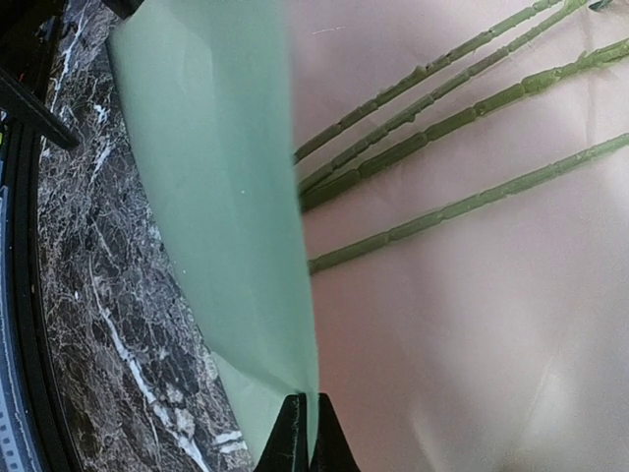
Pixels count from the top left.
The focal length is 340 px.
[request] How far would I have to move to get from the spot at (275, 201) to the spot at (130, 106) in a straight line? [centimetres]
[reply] 13.4
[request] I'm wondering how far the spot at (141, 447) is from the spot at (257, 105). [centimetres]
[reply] 18.2
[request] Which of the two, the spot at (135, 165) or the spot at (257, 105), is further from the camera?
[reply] spot at (135, 165)
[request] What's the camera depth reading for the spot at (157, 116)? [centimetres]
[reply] 17.0
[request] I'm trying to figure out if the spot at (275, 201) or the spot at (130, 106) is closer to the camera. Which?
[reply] spot at (275, 201)
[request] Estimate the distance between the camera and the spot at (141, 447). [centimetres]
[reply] 13.4
